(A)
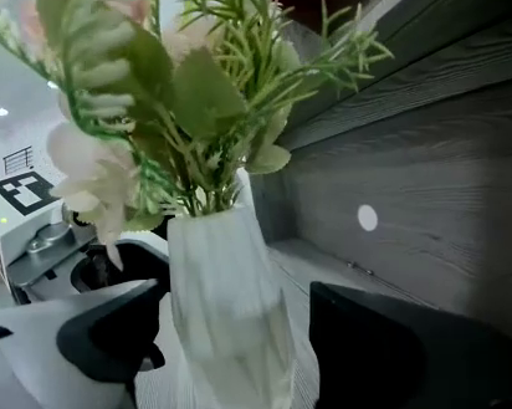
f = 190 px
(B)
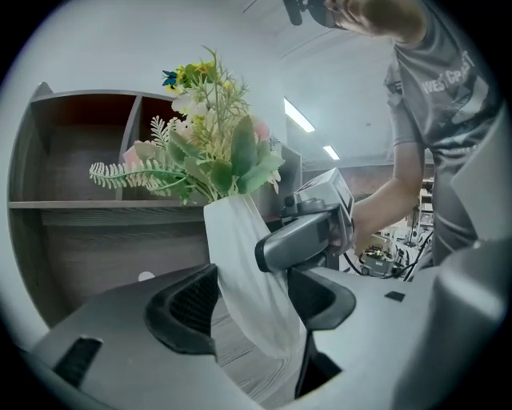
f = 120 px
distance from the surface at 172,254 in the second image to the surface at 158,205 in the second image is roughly 7.9 inches
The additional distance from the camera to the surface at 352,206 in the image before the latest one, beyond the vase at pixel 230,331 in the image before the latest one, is 11.4 inches.
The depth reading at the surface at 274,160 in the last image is 3.5 inches.
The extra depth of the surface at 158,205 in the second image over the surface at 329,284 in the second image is 4.7 inches.
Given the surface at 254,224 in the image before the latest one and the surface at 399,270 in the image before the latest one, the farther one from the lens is the surface at 399,270 in the image before the latest one.
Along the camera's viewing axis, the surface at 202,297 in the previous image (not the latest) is 2.7 inches out.
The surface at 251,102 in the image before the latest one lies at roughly 2.9 inches from the camera.
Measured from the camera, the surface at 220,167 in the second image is 3.4 inches away.
